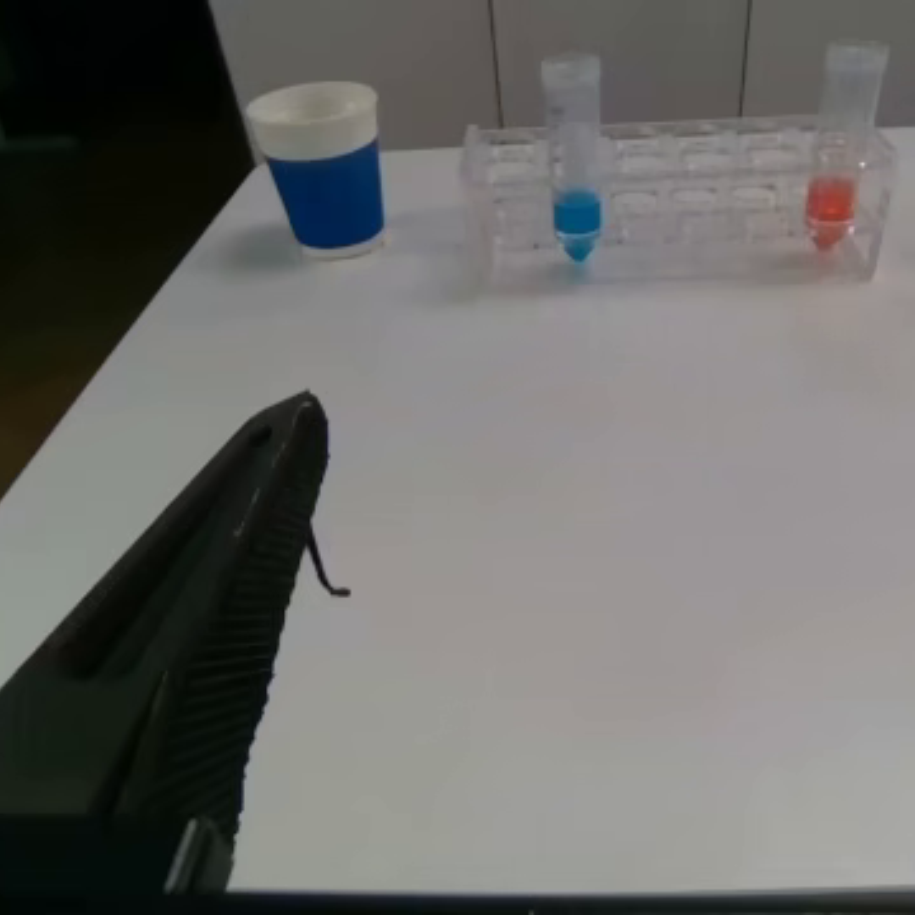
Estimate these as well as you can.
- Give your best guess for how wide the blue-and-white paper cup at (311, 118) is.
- roughly 2.5 inches
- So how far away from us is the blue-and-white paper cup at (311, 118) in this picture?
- Its depth is about 20.2 inches.
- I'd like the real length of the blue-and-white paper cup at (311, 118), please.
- 4.1 inches.
